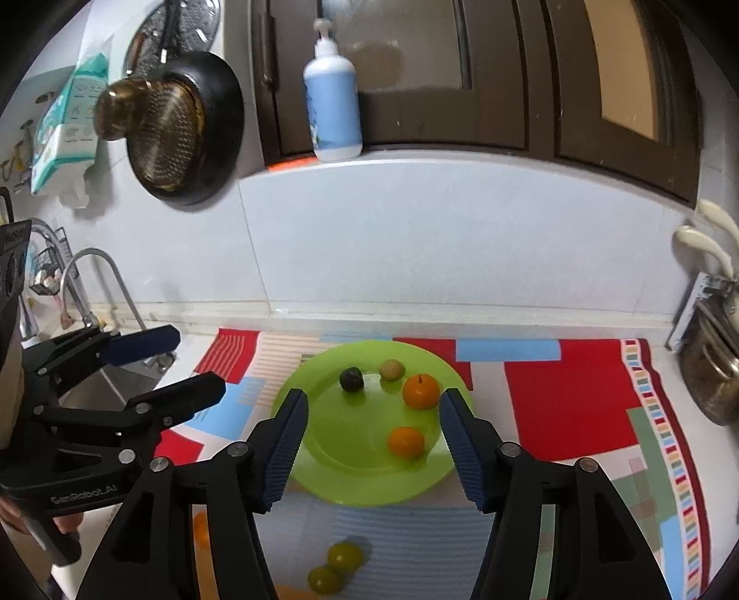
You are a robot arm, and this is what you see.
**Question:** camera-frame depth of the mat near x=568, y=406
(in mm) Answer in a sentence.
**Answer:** In camera coordinates, the mat near x=568, y=406 has a depth of 274 millimeters.

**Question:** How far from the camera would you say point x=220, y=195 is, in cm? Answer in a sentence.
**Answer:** The estimated depth of point x=220, y=195 from the camera is 31.4 centimeters.

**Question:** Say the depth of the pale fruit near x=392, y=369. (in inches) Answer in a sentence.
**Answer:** The estimated depth of the pale fruit near x=392, y=369 from the camera is 13.1 inches.

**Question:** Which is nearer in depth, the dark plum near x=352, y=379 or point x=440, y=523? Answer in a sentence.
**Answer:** Depth-wise, of the dark plum near x=352, y=379 and point x=440, y=523, the nearer is point x=440, y=523.

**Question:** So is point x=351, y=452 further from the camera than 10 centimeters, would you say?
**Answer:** Yes

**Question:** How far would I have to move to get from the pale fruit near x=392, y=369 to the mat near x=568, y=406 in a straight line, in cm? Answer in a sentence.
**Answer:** distance from the pale fruit near x=392, y=369 to the mat near x=568, y=406 is roughly 22.8 centimeters

